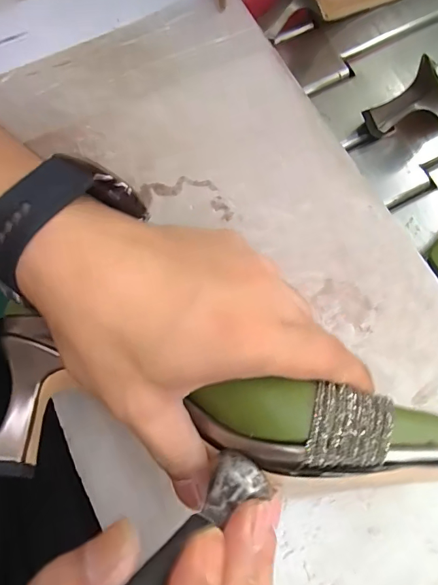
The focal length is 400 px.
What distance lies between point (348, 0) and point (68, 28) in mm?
254

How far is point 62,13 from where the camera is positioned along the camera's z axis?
313 mm

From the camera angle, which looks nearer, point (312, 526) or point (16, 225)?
point (16, 225)

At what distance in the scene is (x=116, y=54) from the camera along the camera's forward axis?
301 mm

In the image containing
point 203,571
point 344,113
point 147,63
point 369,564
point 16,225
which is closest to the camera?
point 203,571

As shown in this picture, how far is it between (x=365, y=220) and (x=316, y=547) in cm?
19.8

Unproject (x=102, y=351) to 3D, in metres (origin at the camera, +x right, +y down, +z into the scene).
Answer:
(-0.044, 0.022, 0.158)

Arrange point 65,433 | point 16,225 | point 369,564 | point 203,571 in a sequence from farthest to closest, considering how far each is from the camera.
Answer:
point 65,433 > point 369,564 > point 16,225 > point 203,571

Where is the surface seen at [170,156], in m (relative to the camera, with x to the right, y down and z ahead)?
(-0.034, -0.098, 0.279)

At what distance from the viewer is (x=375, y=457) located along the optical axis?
6.49 inches

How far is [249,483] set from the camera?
0.17 meters

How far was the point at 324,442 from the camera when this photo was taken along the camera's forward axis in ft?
0.55

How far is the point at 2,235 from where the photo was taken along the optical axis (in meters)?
0.16

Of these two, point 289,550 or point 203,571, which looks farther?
point 289,550

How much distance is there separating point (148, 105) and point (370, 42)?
0.23 meters

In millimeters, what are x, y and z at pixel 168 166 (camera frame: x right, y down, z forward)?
(-35, -90, 278)

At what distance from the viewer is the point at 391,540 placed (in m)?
0.23

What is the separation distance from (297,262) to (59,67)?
0.23 m

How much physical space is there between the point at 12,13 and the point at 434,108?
349 mm

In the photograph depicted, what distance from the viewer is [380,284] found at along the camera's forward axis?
253 millimetres

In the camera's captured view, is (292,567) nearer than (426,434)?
No

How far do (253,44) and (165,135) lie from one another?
10.3 centimetres

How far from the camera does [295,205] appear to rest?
26.8 centimetres
